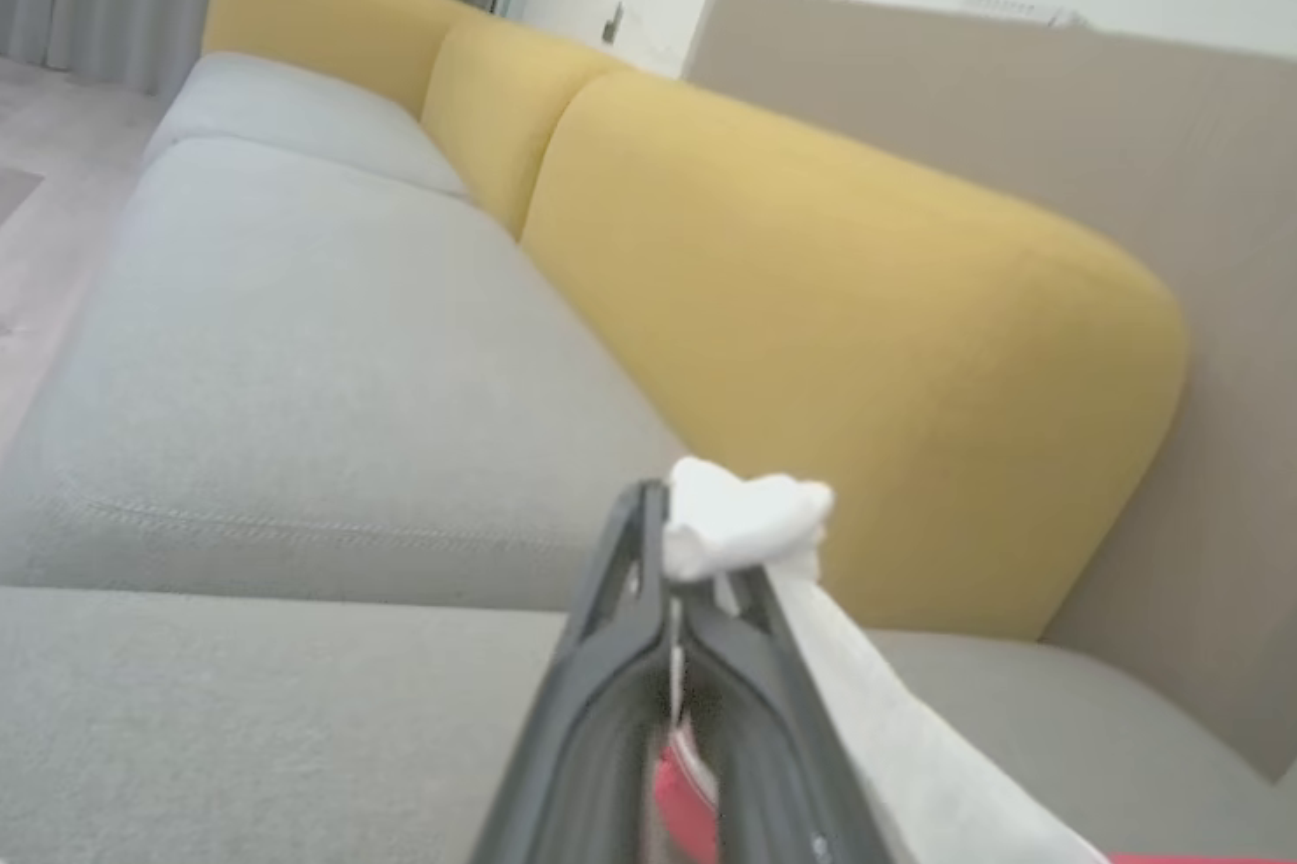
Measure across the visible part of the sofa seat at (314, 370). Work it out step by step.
True size ≈ 53.9 cm
Endpoints: (62, 358), (632, 386)
Size in the image = √((632 − 62)² + (386 − 358)²) = 571 px
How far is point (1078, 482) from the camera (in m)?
0.768
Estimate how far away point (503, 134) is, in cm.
173.5
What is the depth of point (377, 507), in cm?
59.1
